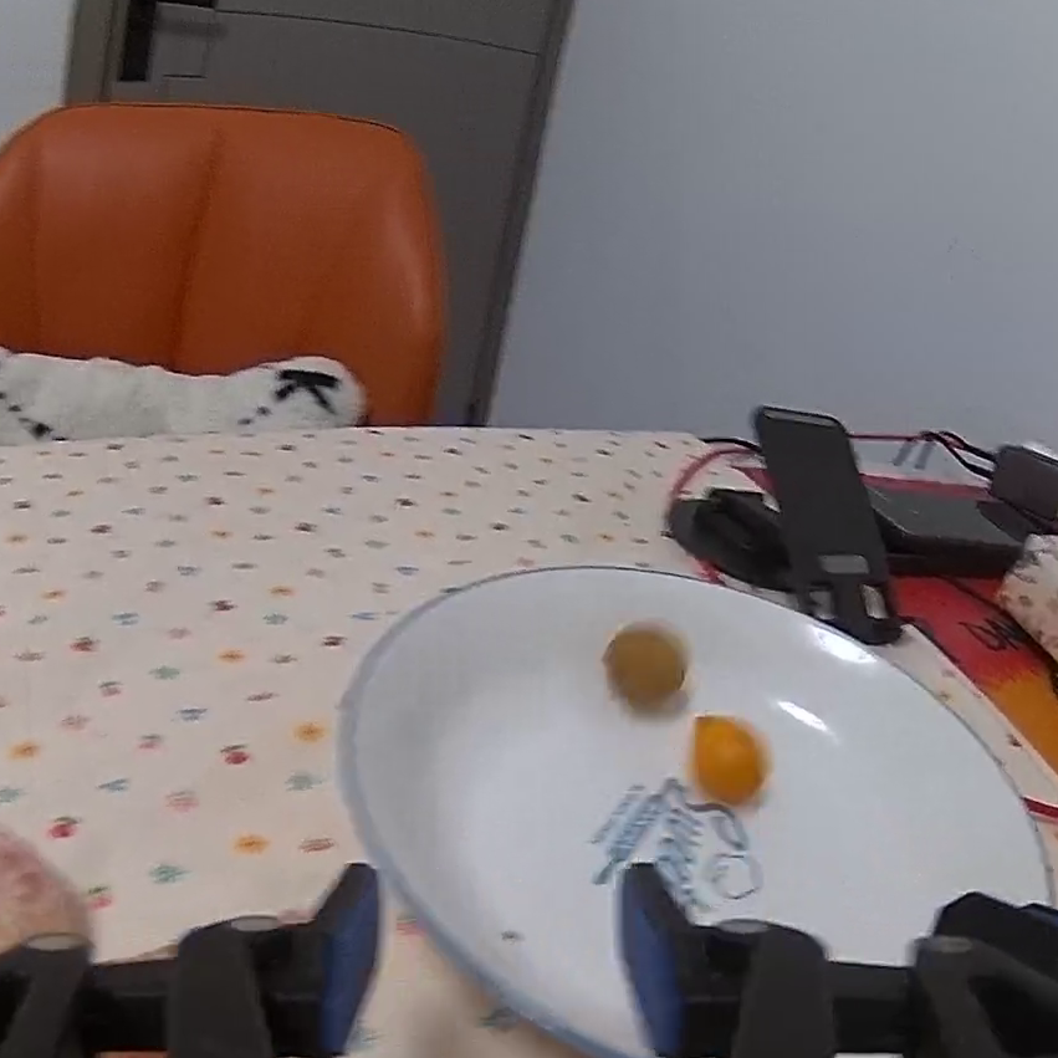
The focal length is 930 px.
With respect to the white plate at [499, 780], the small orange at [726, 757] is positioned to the right in the frame.
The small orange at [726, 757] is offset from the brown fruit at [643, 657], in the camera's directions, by 0.9 inches to the right, 1.2 inches down and 1.2 inches back.
